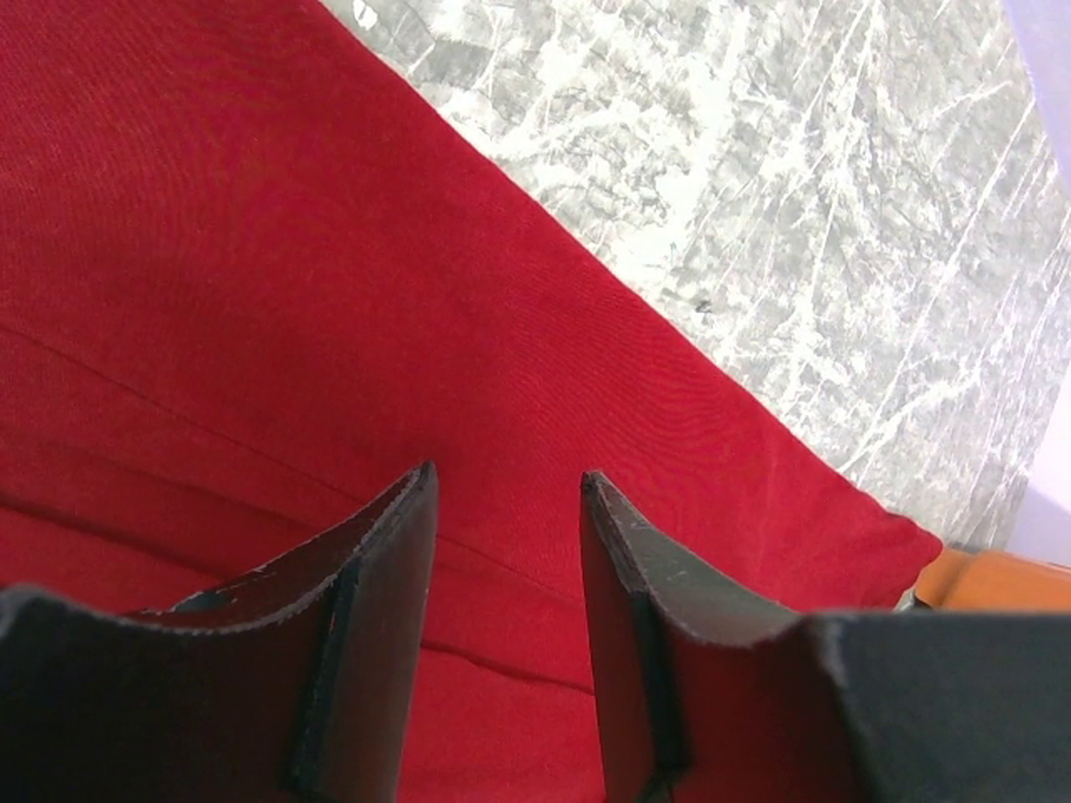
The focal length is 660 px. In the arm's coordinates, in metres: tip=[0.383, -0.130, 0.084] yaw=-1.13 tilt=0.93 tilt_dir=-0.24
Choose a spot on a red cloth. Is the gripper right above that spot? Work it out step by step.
Red cloth: pixel (276, 293)
Spot straight below the gripper: (374, 428)
Gap right in the picture ~ -0.027 m
Gap up in the picture ~ 0.041 m
Picture right, in the arm's axes = (cos(yaw), sin(yaw)) = (cos(-1.13), sin(-1.13)) = (0.427, -0.904)
Picture up, in the arm's axes = (-sin(yaw), cos(yaw)) = (0.904, 0.427)
Move = gap right * picture right + gap up * picture up = -0.027 * (0.427, -0.904) + 0.041 * (0.904, 0.427) = (0.026, 0.042) m
Target = tip + move = (0.383, -0.130) + (0.026, 0.042) = (0.409, -0.088) m
Length of the move = sqrt(0.026**2 + 0.042**2) = 0.049 m
Lined up (within 0.02 m)? 0.049 >= 0.02, so no
